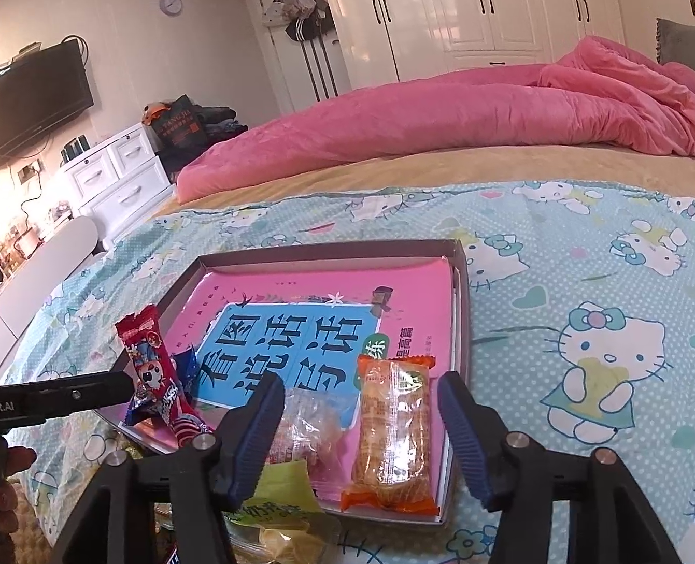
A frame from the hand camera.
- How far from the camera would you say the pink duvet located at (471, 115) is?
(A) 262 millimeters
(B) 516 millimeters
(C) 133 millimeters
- (B) 516 millimeters
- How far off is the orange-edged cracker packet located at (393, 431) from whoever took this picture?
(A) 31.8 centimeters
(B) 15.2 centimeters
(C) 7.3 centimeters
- (B) 15.2 centimeters
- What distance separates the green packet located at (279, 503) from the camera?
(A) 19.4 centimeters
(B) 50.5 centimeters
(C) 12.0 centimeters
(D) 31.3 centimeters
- (C) 12.0 centimeters
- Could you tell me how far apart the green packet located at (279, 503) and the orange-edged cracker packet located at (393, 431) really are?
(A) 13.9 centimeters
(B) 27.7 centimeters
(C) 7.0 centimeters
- (C) 7.0 centimeters
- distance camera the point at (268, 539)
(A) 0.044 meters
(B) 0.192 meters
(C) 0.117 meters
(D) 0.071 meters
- (C) 0.117 meters
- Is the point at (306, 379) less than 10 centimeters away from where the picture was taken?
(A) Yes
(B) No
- (B) No
